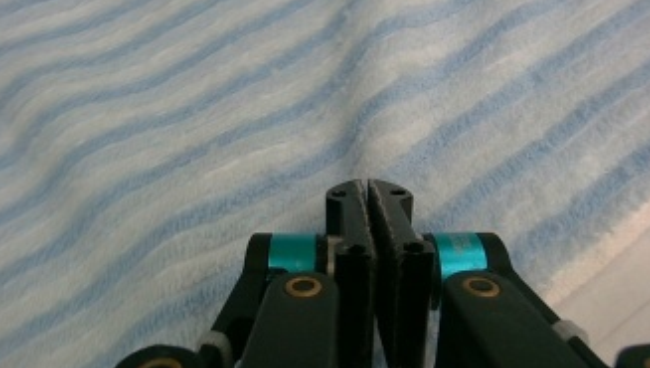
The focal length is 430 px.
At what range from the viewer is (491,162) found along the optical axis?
121 millimetres

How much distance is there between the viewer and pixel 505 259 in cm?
7.7

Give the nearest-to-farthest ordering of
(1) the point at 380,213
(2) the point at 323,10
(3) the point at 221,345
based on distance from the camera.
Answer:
1. (3) the point at 221,345
2. (1) the point at 380,213
3. (2) the point at 323,10

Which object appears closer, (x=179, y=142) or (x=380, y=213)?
(x=380, y=213)

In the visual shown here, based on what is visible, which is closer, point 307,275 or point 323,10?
point 307,275

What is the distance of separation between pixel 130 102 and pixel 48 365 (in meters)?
0.08

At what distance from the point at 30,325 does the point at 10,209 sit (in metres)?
0.04

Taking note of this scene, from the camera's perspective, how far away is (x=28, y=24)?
0.16 meters

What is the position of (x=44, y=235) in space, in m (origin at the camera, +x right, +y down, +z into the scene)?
(-0.079, 0.015, 0.120)

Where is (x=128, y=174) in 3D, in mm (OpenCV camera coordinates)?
(-58, -3, 127)

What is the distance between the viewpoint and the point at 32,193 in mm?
127

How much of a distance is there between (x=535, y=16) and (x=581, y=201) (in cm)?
6.6

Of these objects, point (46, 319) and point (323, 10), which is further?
point (323, 10)

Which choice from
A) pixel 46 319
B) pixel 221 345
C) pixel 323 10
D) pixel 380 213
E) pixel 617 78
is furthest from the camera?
pixel 323 10

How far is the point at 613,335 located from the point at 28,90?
18.5 cm

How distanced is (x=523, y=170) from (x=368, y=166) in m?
0.04

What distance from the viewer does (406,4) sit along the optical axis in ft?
0.49

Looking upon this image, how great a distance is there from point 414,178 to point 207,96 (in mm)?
70

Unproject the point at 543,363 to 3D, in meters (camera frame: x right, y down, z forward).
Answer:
(0.026, 0.022, 0.051)

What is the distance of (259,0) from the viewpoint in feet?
0.51

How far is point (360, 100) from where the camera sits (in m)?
0.13

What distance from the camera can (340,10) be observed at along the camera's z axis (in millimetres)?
150

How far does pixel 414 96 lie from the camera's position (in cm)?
13.2
